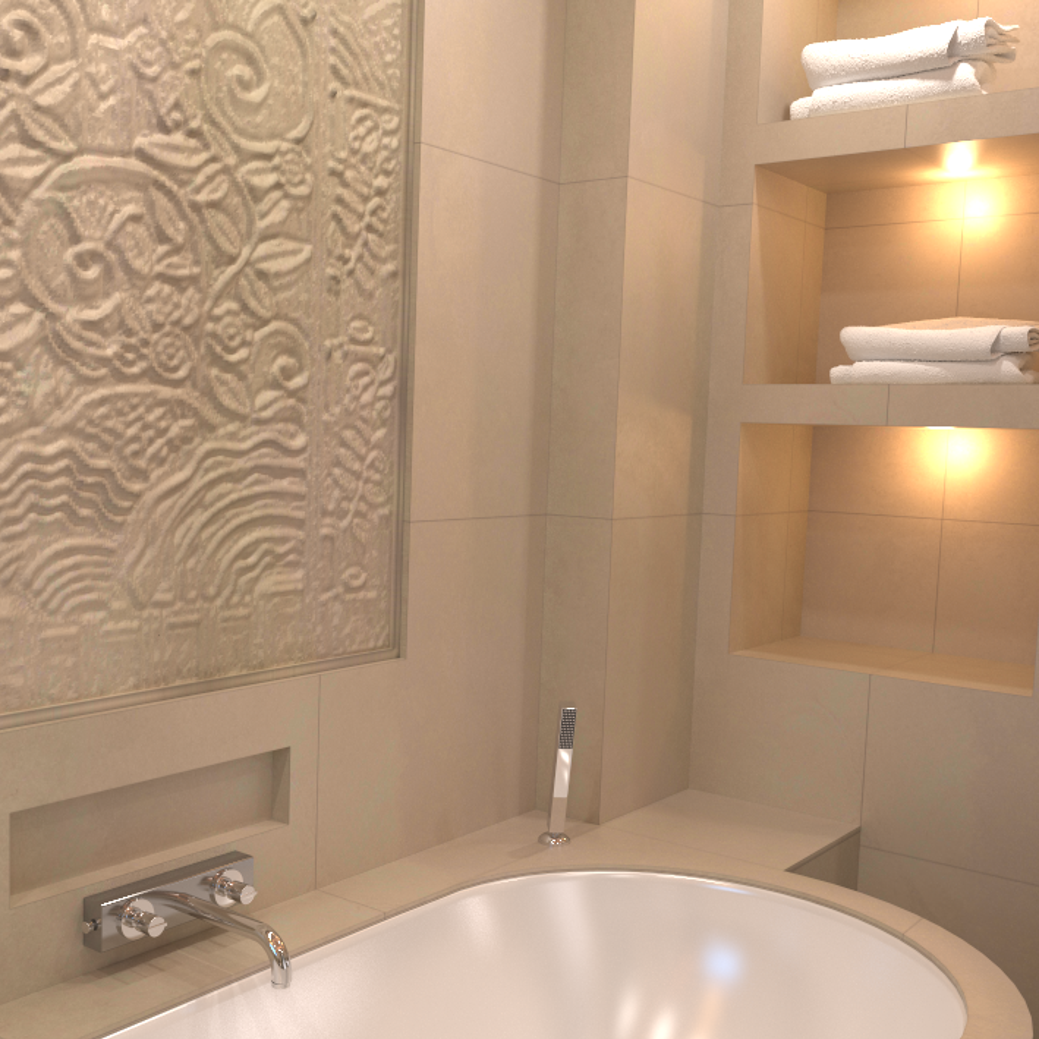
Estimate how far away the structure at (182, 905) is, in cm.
180.5
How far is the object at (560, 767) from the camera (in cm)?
239.0
